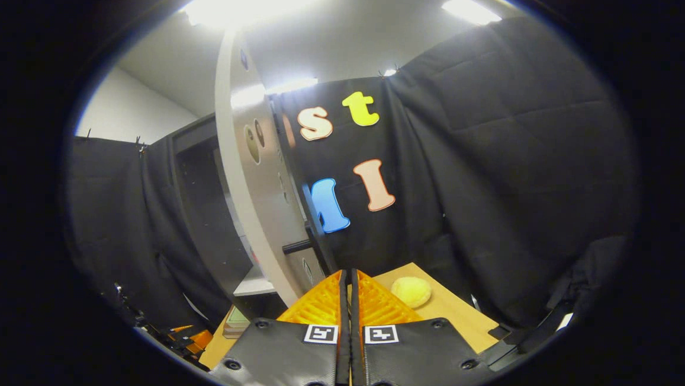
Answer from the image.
### At what distance from the camera does the yellow ball at (409, 290) appear?
24.0 inches

### Estimate depth: the spot at (392, 251).
40.3 inches

### If I drew a straight line from the spot at (391, 140) to the yellow ball at (409, 290), how long would it be?
35.9 inches

### Between the spot at (330, 162) and the spot at (414, 157), what's the distance?
19.1 inches

### Give the depth of the spot at (385, 61) relative to the camera.
42.8 inches

### What's the depth to the spot at (414, 157)?
40.6 inches

### need distance the spot at (411, 198) to the spot at (398, 207)
3.8 inches

### What's the distance to the spot at (398, 207) from the camera position?
40.9 inches

